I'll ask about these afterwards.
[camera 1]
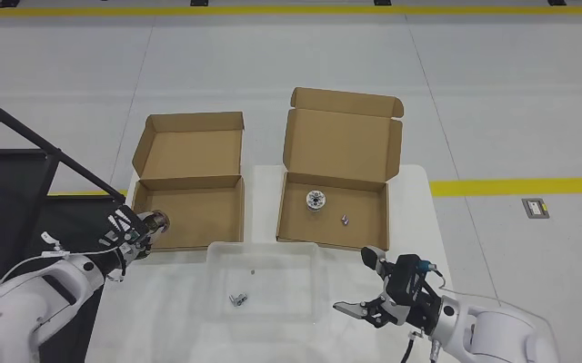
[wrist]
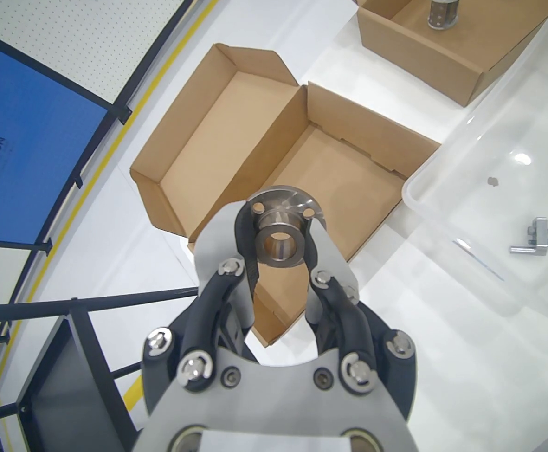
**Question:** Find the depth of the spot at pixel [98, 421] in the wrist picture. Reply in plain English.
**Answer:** It's about 28 cm away.

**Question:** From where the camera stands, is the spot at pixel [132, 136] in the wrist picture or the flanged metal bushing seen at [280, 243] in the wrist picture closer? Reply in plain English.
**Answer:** The flanged metal bushing seen at [280, 243] in the wrist picture, I think.

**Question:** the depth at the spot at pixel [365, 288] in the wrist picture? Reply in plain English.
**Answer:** Maybe 30 cm.

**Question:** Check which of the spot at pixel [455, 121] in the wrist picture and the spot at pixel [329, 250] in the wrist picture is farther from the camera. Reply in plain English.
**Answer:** The spot at pixel [455, 121] in the wrist picture is further away.

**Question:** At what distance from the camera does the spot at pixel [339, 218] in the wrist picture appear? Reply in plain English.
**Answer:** I'd estimate 34 cm.

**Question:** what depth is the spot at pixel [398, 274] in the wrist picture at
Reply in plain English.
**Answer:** Roughly 29 cm.

